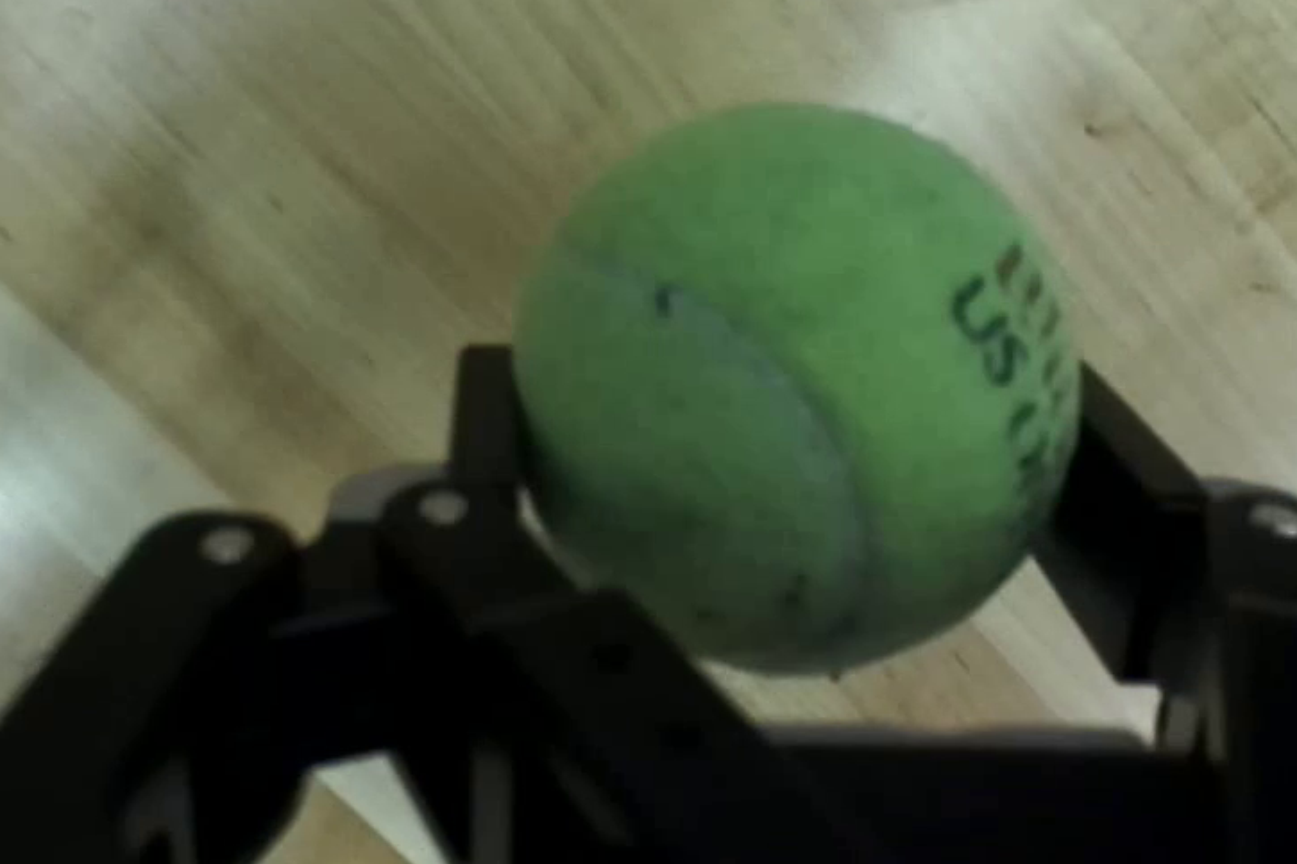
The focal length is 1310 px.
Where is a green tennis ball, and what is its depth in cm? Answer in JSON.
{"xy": [791, 376], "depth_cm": 12.1}
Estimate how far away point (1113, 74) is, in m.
0.221
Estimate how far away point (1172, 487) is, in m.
0.130
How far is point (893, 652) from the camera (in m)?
0.136
